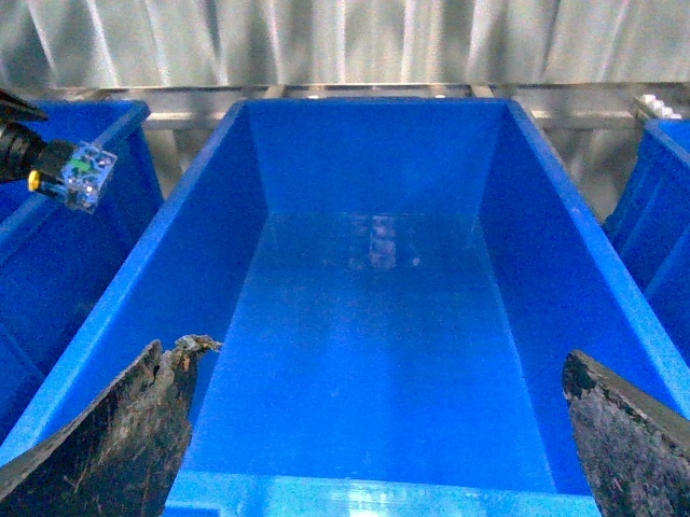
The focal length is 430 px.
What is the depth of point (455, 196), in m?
0.64
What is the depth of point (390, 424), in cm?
40.0
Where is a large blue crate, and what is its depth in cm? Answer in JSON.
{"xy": [399, 264], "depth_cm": 57.5}
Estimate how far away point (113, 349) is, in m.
0.27
